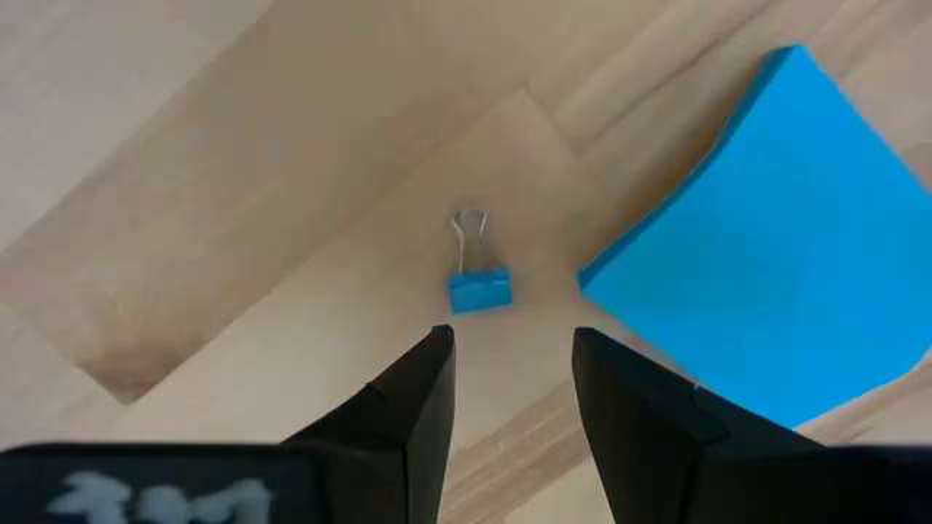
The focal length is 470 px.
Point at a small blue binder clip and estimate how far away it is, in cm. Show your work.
Position in the image: (481, 283)
Edge pixels: (469, 208), (482, 310)
Size in pixels = sqrt((482 - 469)**2 + (310 - 208)**2) = 103 px
Real size ~ 2.6 cm
Distance = focal length * real size / size in pixels = 470 * 2.6 / 103 = 11.9 cm
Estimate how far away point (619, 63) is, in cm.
10.8
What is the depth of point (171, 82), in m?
0.105
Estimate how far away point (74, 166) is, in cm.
10.8
